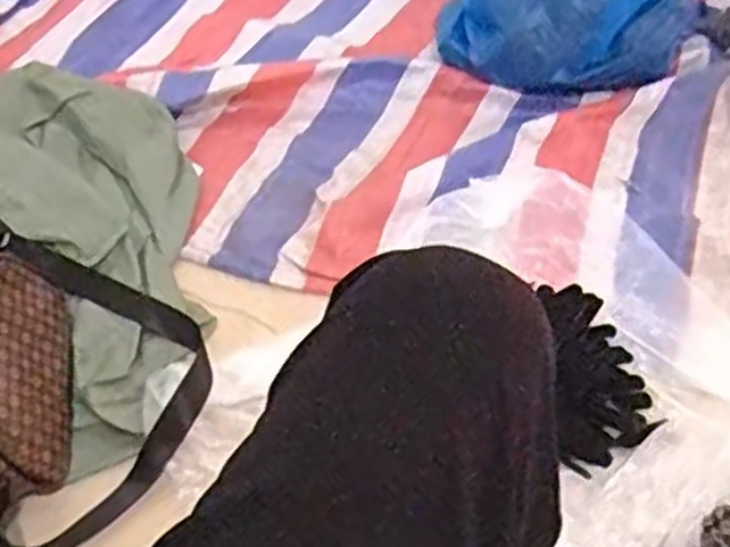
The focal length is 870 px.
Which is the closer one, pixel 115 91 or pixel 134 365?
pixel 134 365

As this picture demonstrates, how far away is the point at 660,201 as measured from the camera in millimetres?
1103

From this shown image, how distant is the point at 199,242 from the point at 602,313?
472 millimetres

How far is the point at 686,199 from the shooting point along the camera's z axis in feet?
3.639

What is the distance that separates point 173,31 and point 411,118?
1.422 feet

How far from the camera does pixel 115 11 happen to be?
4.243 feet

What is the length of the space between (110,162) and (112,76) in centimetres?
14.6

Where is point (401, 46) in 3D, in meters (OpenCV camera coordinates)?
(0.056, -0.347, 1.303)

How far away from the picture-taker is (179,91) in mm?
1179

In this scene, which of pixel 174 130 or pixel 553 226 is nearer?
pixel 553 226

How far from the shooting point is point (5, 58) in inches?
50.28

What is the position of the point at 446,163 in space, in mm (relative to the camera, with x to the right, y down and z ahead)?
(103, -140, 1097)

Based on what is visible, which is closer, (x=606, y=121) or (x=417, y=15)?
(x=606, y=121)

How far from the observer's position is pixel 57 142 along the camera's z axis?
1.121 m

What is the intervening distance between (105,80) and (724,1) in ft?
3.062

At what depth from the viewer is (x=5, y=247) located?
861 millimetres

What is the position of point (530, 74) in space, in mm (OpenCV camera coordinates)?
(222, -268, 1157)

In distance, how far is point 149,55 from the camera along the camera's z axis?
131.9 cm

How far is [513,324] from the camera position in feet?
1.447

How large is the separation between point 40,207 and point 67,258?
0.365 ft

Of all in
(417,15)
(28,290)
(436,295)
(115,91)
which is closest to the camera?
(436,295)

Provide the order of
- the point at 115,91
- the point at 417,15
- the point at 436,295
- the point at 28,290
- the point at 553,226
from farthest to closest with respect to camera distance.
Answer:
the point at 417,15, the point at 115,91, the point at 553,226, the point at 28,290, the point at 436,295

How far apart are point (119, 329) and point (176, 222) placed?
0.174 m
